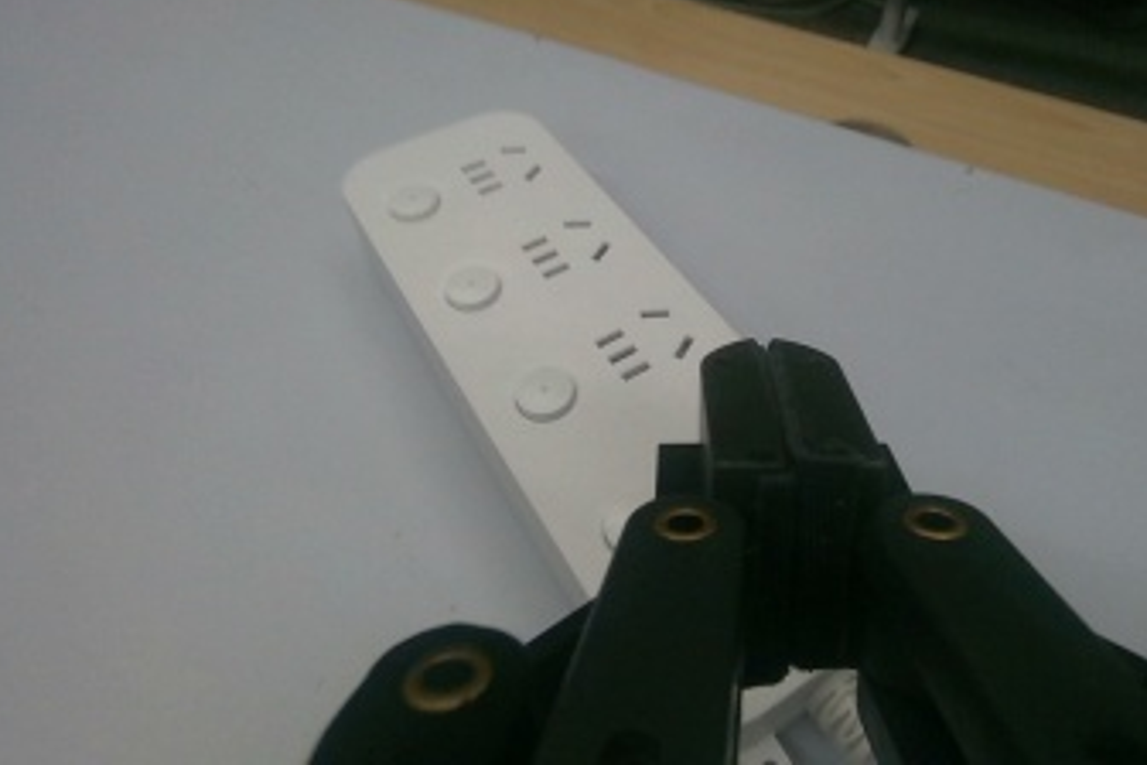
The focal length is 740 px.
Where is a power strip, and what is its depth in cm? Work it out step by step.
Location: (568, 329)
Opposite edges: (459, 388), (673, 267)
Size in pixels = sqrt((673 - 459)^2 + (388 - 267)^2) = 246 px
Actual size ≈ 6.7 cm
Depth = focal length * actual size / size in pixels = 740 * 6.7 / 246 = 20.2 cm
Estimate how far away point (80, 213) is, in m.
0.265
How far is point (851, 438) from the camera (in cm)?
7.9
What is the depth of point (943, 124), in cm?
33.9
